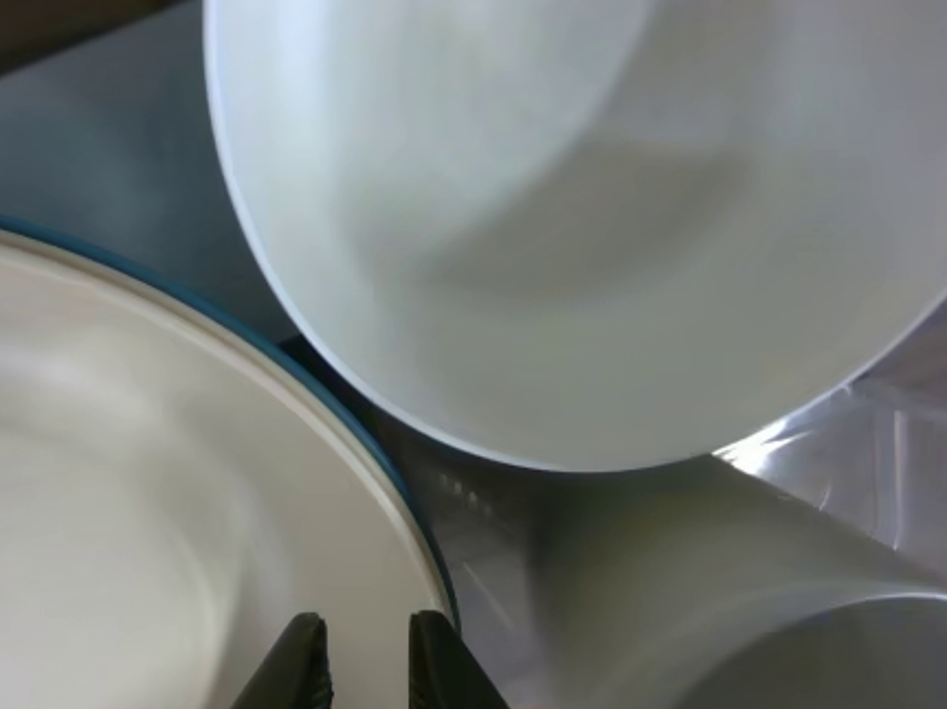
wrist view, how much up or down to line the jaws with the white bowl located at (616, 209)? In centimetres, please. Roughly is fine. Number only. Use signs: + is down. -4
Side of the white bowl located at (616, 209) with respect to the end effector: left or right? right
